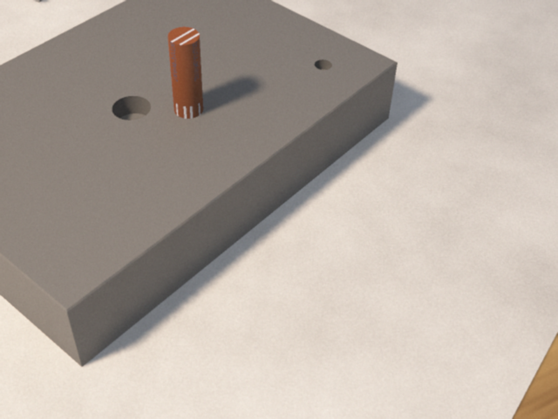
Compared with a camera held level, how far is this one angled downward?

46°

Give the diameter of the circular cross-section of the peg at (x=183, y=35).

0.4 inches

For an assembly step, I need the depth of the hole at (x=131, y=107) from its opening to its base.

0.3 inches

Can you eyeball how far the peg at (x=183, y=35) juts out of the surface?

1.2 inches

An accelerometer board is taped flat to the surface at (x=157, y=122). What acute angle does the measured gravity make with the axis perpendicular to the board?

0°

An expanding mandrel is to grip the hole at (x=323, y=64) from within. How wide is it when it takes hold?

0.3 inches

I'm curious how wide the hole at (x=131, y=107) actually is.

0.6 inches

